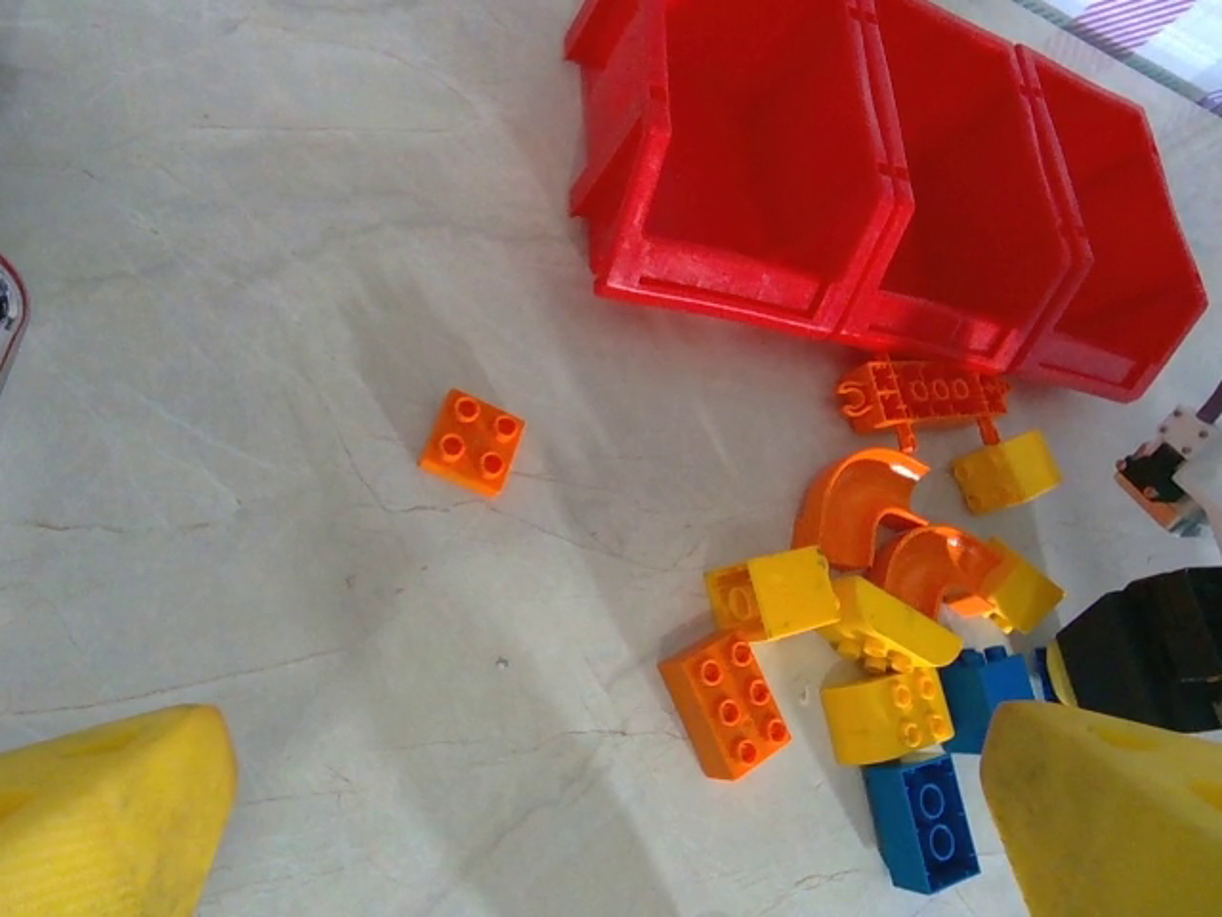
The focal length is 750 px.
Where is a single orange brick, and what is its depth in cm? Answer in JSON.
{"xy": [474, 440], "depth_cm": 27.8}
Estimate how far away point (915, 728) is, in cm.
31.4
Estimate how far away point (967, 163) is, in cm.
42.5
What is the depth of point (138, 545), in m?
0.23
